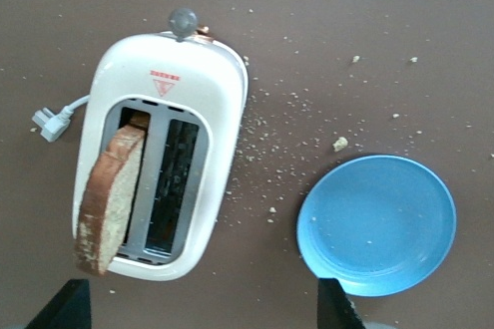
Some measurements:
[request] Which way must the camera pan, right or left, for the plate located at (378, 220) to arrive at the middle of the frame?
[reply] right
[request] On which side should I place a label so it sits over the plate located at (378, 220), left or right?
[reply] right
